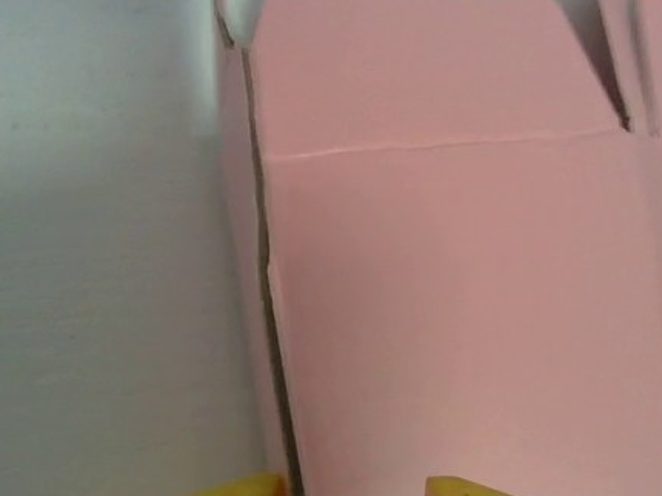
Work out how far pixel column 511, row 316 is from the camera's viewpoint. 13.3 centimeters.
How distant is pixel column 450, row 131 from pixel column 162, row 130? 6.1 centimeters.
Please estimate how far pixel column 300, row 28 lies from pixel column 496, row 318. 7.3 centimeters.
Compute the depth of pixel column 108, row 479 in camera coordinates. 9.5 centimeters.
